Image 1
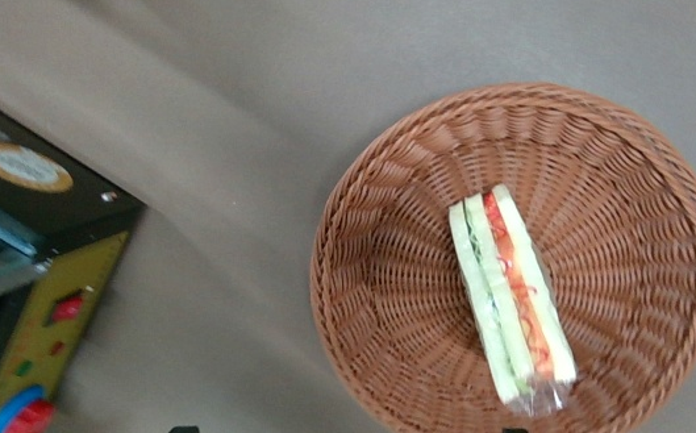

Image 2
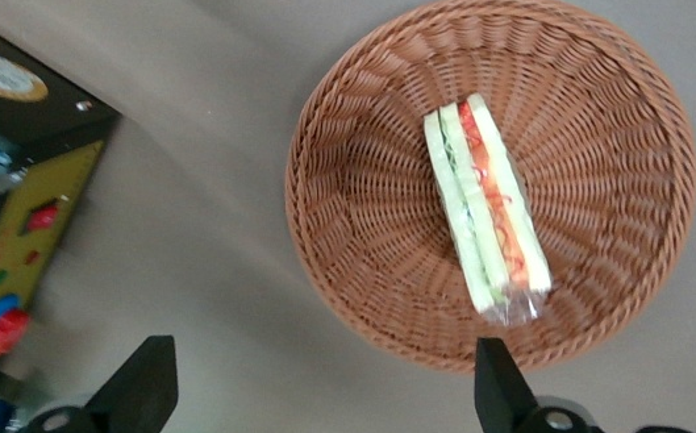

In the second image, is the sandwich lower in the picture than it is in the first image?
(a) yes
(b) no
b
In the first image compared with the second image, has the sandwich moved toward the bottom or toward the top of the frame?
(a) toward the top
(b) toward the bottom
b
